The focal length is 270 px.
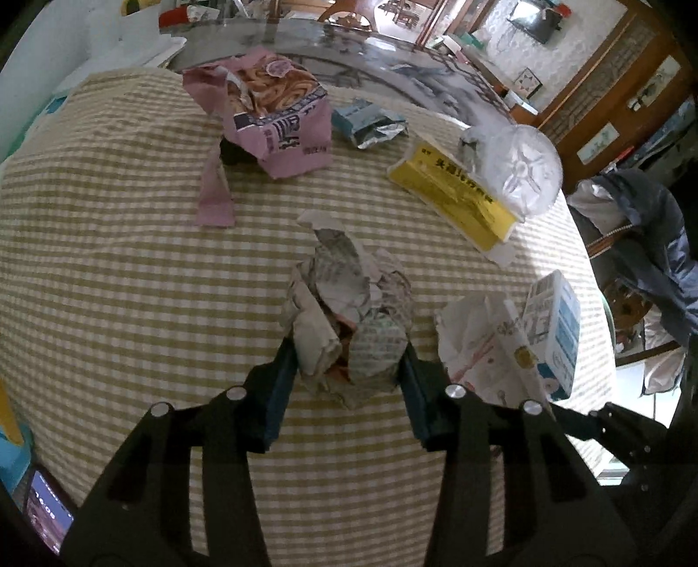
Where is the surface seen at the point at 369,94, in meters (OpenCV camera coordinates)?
(0.026, -0.213, 0.269)

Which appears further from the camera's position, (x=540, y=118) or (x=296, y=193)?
(x=540, y=118)

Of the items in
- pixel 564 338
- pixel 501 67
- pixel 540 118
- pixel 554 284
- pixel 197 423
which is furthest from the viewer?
pixel 501 67

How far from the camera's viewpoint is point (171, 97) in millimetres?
187

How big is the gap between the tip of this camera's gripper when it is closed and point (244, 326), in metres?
0.060

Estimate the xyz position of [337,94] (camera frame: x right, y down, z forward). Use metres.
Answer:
(-0.012, -0.199, 0.252)

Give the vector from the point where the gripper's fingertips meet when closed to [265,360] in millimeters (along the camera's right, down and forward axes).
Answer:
(-46, 14, 10)

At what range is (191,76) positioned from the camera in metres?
0.126

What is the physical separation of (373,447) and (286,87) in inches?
9.67

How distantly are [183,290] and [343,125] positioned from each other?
0.575ft

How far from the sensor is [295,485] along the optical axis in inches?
4.54

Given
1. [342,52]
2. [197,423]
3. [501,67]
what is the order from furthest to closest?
1. [501,67]
2. [342,52]
3. [197,423]

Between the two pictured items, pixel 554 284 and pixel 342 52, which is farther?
pixel 342 52

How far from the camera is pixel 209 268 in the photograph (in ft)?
0.493

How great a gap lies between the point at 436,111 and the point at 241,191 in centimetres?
28.7

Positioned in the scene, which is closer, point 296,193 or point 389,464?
point 389,464

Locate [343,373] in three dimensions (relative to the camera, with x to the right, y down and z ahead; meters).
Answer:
(-0.002, 0.040, 0.103)

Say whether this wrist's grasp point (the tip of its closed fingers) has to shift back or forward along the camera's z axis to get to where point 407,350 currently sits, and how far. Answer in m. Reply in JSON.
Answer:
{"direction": "back", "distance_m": 0.029}

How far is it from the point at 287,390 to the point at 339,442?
0.070 metres

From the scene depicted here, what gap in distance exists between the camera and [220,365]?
13.2 cm

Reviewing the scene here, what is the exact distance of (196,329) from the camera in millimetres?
135

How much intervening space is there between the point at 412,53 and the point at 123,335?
2.072 ft

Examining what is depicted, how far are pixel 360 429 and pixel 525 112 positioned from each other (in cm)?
277.6

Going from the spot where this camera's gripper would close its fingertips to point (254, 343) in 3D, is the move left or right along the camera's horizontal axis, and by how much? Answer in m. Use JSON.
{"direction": "left", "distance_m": 0.052}

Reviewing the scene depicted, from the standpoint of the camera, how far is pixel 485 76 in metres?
1.960

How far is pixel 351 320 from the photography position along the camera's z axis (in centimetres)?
10.4

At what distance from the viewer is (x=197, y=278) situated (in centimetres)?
14.6
